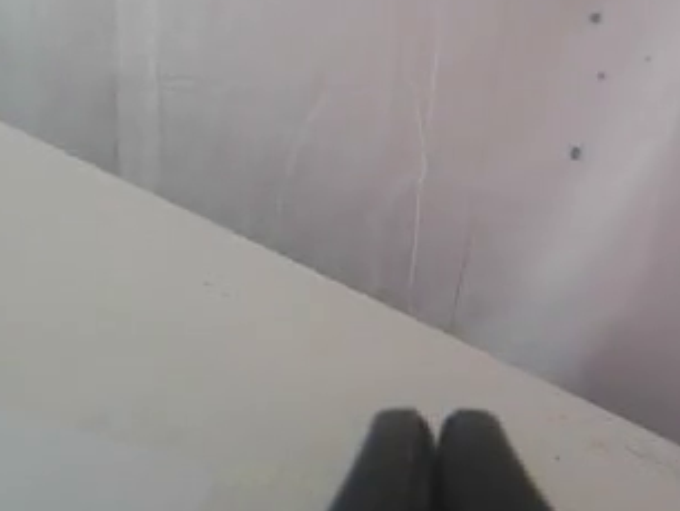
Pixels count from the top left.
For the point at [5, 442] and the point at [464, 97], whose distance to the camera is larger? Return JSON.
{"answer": "point at [464, 97]"}
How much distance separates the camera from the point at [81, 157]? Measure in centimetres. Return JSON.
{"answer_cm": 123.2}
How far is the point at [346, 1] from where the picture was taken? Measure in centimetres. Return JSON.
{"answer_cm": 92.1}
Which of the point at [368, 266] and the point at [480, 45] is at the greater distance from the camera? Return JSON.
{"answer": "point at [368, 266]"}
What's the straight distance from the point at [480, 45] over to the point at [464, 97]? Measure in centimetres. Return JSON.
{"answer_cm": 4.6}
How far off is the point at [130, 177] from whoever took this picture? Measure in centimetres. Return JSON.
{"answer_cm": 118.9}
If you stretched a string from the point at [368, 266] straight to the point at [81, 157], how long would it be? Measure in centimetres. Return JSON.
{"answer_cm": 40.1}
